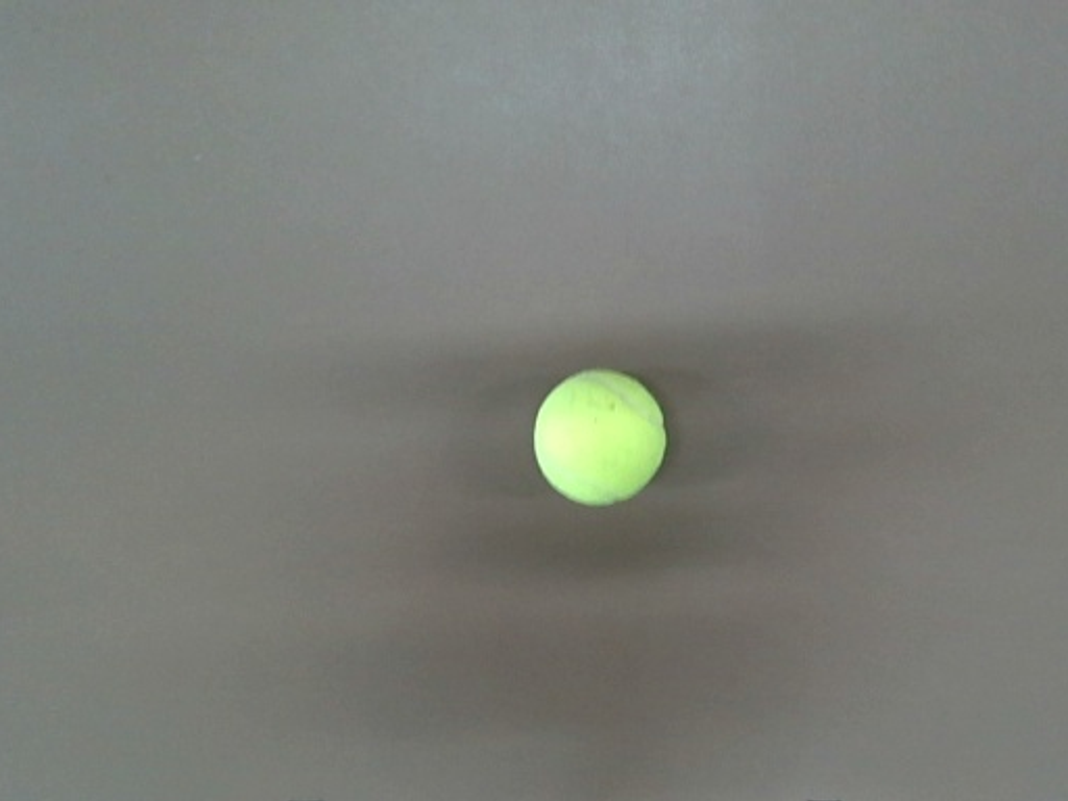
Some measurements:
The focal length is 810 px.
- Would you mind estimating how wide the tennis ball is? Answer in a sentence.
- The tennis ball is approximately 6.5 cm in width.
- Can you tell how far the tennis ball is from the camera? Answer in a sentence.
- Relative to the camera, the tennis ball sits at a depth of 38.1 cm.
